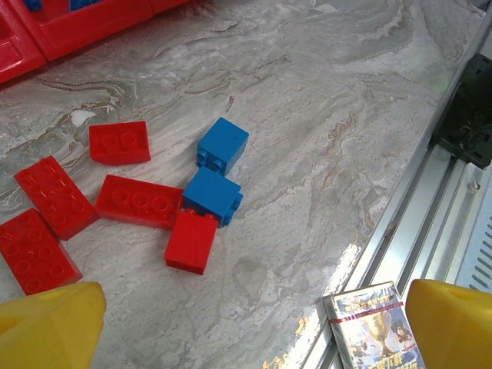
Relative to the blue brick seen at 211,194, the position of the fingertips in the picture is lower.
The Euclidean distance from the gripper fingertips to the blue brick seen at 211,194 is 16 centimeters.
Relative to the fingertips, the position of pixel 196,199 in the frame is higher.
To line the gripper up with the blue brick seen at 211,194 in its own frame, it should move 3 centimeters to the left and 4 centimeters down.
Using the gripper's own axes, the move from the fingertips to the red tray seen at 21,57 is 21 centimeters to the left, 6 centimeters up and 22 centimeters forward.
